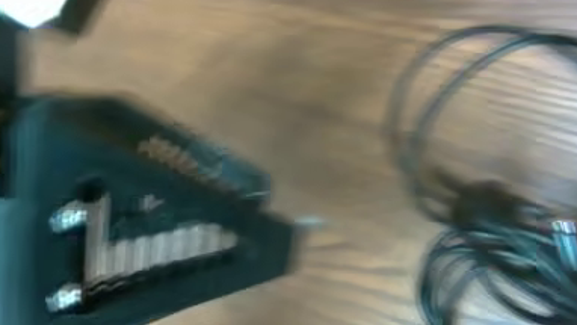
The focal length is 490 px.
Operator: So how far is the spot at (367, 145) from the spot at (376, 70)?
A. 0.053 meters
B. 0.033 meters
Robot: A
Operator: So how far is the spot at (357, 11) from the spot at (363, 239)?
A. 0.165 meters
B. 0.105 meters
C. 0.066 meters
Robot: A
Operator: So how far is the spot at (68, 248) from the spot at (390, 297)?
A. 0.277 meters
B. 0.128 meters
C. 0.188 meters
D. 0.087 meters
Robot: A
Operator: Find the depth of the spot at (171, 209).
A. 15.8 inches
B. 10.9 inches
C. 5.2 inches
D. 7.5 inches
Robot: C
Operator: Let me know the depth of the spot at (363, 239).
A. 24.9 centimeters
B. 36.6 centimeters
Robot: B
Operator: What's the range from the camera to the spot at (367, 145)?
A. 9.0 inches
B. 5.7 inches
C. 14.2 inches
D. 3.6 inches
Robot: C
